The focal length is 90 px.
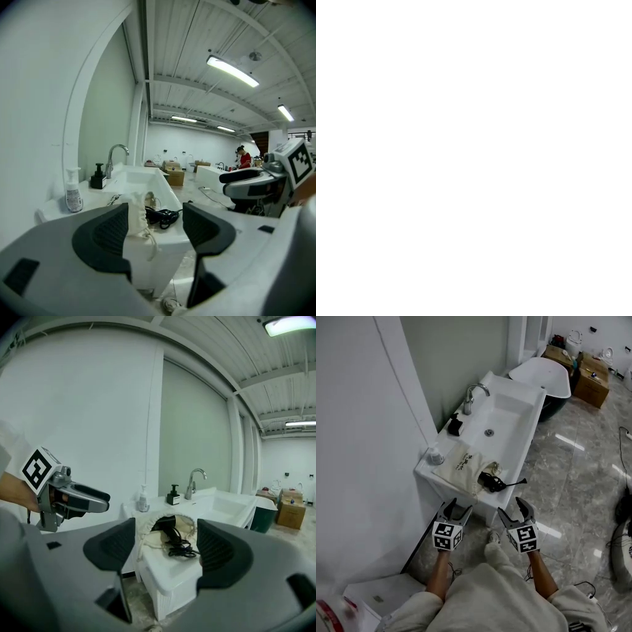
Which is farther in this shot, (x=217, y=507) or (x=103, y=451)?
(x=217, y=507)

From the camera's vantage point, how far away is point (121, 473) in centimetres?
57.0

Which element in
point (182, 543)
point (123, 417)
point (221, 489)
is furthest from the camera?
point (221, 489)

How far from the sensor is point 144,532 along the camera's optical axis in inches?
10.49

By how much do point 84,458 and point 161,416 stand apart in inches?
28.72

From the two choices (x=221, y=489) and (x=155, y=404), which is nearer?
(x=155, y=404)

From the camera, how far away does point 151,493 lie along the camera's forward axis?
0.662 meters

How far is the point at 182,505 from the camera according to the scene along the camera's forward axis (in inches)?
25.21

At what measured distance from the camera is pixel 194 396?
0.995 m

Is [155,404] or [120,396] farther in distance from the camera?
[155,404]

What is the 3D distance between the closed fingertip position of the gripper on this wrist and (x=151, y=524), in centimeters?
20.3

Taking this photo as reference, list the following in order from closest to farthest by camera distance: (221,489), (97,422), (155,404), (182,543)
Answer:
(182,543)
(97,422)
(155,404)
(221,489)

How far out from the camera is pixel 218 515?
0.674 metres

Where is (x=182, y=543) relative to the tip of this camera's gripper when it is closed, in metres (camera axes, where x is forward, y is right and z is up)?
(0.136, 0.073, -0.163)

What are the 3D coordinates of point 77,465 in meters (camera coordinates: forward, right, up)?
(0.459, -0.470, 0.048)

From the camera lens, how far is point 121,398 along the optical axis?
1.705 feet

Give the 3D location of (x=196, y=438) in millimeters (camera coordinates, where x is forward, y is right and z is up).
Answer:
(1024, 460, 429)

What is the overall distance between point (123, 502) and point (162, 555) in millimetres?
426

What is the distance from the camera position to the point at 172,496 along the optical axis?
0.623 meters

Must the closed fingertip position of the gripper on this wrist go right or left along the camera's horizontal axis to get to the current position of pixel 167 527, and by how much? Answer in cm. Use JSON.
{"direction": "right", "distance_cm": 3.4}

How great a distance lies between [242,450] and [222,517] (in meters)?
1.587

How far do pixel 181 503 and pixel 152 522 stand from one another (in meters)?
0.430

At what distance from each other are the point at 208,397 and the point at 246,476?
2223 mm

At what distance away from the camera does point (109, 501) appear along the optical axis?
0.548 meters

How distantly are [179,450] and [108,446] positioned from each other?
660 mm

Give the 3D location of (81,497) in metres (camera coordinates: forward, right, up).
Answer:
(0.139, -0.137, -0.042)

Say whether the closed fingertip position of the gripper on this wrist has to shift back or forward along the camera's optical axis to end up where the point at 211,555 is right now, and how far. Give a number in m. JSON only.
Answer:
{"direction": "back", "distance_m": 0.051}
